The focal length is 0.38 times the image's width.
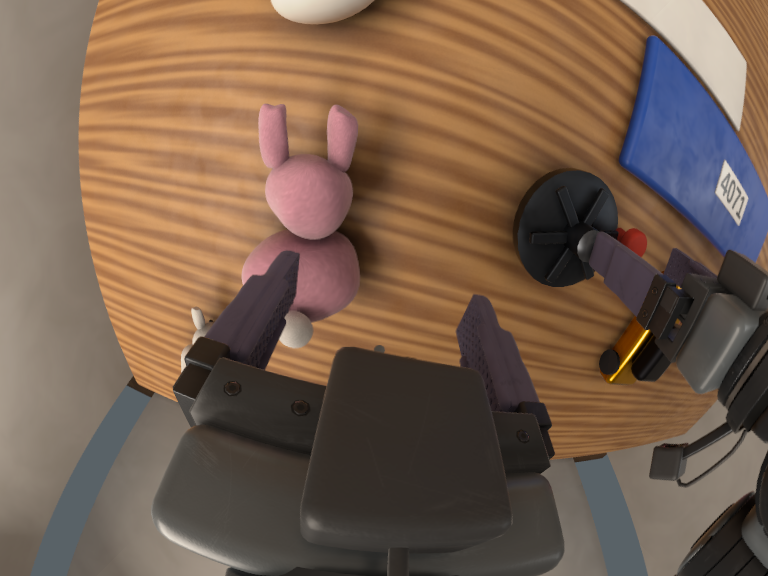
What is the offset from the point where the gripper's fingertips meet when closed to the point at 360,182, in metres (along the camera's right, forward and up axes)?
(-0.019, 0.072, 0.091)

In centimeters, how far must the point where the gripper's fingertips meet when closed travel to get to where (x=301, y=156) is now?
10.7

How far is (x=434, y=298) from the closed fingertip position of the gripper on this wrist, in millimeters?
138

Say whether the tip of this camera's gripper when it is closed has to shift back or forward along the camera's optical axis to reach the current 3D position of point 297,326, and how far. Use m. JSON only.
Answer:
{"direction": "forward", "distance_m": 0.039}

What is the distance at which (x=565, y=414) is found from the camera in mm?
401

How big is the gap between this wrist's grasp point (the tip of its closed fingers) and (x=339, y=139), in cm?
9.8

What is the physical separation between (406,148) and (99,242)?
0.41 meters

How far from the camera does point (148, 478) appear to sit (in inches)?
45.06

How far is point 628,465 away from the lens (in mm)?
1335

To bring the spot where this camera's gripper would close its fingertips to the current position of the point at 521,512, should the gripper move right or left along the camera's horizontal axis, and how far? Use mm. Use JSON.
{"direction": "right", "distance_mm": 32}

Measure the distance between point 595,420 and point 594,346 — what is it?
24.1 centimetres

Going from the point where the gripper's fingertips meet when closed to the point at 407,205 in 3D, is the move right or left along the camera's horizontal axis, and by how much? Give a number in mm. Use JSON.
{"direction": "right", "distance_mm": 20}

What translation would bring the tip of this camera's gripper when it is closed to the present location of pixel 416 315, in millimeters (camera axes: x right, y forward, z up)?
(34, 140, -25)

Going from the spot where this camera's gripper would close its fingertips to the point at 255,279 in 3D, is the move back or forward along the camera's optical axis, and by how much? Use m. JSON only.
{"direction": "back", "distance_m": 0.042}

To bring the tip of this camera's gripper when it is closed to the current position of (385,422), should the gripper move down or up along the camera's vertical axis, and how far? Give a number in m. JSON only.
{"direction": "down", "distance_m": 0.018}

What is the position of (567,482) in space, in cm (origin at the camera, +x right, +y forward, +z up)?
(161.4, 180.2, -171.0)

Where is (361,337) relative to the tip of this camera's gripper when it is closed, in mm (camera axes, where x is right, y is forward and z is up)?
(-24, 157, -51)

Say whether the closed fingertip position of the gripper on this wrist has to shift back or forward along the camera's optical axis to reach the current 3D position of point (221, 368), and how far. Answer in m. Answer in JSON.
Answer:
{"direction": "back", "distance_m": 0.093}

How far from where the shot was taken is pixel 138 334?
338 millimetres

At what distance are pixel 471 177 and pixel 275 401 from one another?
224 millimetres
